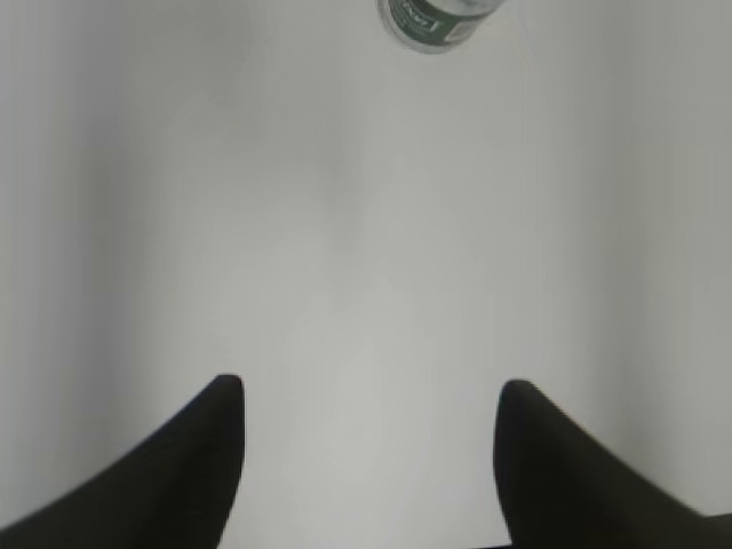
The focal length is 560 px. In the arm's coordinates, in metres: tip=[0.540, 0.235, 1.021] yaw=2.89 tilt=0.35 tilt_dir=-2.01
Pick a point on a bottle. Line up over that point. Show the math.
Bottle: at (430, 25)
Going straight down, the gripper lands at: (345, 295)
Gap right in the image ~ 0.043 m
Gap up in the image ~ 0.154 m
Image right, in the arm's axes = (cos(yaw), sin(yaw)) = (cos(2.89), sin(2.89)) = (-0.969, 0.249)
Image up, in the arm's axes = (-sin(yaw), cos(yaw)) = (-0.249, -0.969)
Move = gap right * image right + gap up * image up = 0.043 * (-0.969, 0.249) + 0.154 * (-0.249, -0.969) = (-0.080, -0.139) m
New position = tip + move = (0.540, 0.235) + (-0.080, -0.139) = (0.460, 0.096) m
Length of the move = sqrt((-0.080)**2 + (-0.139)**2) = 0.160 m
Lined up before moving (within 0.02 m)? 0.160 >= 0.02, so no
